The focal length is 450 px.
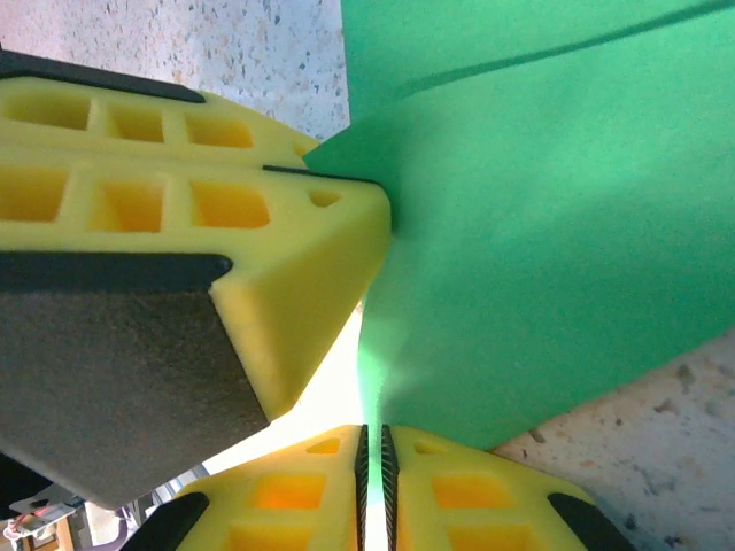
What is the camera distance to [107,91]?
7.1 centimetres

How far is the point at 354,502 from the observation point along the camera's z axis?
0.066 metres

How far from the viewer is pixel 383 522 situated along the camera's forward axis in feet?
0.338

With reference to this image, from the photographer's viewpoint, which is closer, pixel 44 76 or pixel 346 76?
pixel 44 76

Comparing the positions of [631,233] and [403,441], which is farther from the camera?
[403,441]

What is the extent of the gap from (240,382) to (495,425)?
4.2 cm

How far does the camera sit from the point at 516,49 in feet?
0.200

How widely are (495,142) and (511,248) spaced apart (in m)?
0.015

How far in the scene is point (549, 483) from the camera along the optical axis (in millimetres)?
64

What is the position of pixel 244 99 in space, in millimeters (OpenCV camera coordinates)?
(-33, -48, 118)

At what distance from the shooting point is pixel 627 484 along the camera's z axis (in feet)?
0.203

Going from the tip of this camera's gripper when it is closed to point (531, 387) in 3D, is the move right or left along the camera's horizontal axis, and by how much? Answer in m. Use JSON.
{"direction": "right", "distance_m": 0.023}

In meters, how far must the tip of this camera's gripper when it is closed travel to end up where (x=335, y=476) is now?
0.027

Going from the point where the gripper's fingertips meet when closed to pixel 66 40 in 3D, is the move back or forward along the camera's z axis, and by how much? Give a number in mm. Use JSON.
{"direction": "forward", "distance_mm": 158}

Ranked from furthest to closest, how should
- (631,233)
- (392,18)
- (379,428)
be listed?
1. (379,428)
2. (392,18)
3. (631,233)

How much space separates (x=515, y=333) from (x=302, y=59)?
73mm

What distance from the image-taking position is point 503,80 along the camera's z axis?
6.0 cm

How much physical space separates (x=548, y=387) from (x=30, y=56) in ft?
0.310

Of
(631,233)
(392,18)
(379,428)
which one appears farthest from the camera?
(379,428)

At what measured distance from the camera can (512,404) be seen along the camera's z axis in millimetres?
71

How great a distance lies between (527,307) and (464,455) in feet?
0.091

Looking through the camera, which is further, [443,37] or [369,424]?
[369,424]

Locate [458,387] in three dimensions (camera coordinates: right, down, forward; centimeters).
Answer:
(1.6, 1.9, 7.8)

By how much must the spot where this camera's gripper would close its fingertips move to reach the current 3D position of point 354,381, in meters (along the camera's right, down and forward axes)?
(-0.005, -0.011, 0.012)

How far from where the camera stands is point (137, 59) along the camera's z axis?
17.3 centimetres

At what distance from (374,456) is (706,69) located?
0.088 meters

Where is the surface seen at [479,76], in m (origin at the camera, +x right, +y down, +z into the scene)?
(0.015, -0.029, 0.062)
